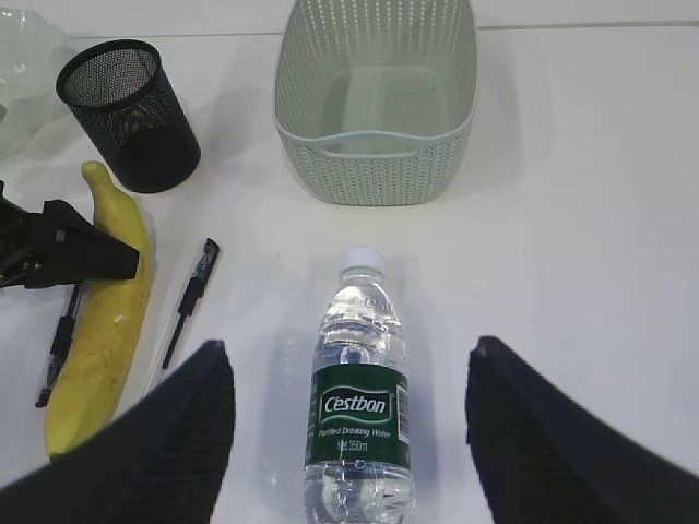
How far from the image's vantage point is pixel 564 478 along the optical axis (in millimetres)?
71

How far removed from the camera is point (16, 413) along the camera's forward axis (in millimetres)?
380

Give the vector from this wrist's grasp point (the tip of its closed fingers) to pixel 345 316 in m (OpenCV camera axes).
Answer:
(-0.003, 0.022, 0.220)

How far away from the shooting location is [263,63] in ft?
1.887

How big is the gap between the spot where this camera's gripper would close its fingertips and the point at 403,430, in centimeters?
20.4

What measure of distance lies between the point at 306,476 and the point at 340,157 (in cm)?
20.9

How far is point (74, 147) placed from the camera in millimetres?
529

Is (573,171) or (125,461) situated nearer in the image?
(125,461)

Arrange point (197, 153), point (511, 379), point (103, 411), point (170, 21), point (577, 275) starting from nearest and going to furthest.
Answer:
point (511, 379) → point (103, 411) → point (577, 275) → point (197, 153) → point (170, 21)

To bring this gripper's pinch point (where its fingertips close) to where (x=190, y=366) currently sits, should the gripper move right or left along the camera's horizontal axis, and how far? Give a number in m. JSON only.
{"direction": "left", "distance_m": 0.030}

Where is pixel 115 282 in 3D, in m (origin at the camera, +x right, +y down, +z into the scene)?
(-0.174, 0.030, 0.396)

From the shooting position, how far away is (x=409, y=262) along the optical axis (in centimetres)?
41.7

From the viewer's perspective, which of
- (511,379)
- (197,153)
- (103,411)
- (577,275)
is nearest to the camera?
(511,379)

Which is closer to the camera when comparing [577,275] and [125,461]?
[125,461]

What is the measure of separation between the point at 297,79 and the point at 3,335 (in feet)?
1.035

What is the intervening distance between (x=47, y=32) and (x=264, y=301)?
15.56 inches

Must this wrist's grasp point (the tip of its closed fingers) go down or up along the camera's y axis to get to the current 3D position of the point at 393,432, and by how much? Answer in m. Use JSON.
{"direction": "down", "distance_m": 0.081}

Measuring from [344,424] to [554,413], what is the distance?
22.6 cm

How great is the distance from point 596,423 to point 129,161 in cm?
44.4

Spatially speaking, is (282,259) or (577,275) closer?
(577,275)

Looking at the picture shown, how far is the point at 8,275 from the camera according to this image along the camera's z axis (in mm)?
332

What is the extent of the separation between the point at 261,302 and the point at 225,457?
0.986 feet

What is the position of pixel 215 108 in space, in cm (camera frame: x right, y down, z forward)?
(-13.7, -13.5, 54.2)

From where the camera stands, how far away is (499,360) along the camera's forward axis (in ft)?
0.337

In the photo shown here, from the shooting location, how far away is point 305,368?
1.238ft

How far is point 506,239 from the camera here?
0.419 meters

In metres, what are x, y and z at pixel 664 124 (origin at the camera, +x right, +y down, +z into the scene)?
(0.270, -0.101, 0.466)
